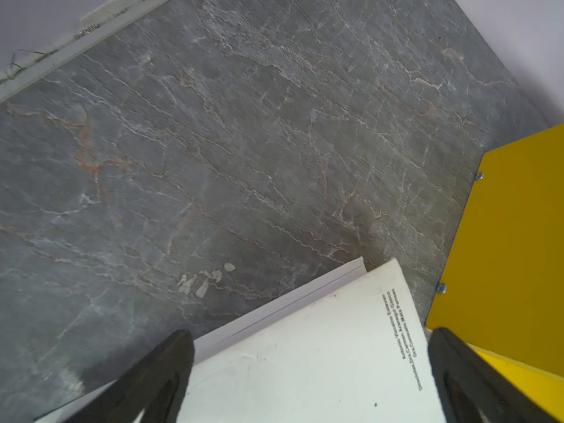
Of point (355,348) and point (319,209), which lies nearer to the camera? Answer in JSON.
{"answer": "point (355,348)"}

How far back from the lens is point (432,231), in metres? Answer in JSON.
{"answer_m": 0.222}

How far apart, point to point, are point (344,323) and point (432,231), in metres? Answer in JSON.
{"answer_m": 0.144}

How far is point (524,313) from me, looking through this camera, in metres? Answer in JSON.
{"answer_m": 0.143}

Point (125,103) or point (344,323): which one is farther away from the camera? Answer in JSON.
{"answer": "point (125,103)"}

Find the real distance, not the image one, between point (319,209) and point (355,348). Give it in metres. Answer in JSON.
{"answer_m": 0.098}

